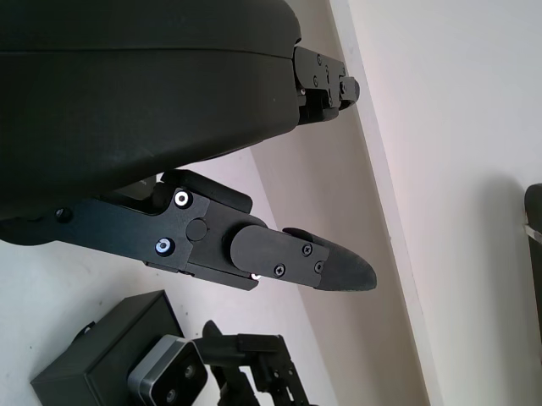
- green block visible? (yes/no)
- No
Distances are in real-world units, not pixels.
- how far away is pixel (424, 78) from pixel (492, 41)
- 0.169 metres
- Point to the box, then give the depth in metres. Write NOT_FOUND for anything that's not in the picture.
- (97, 359), 0.197 metres
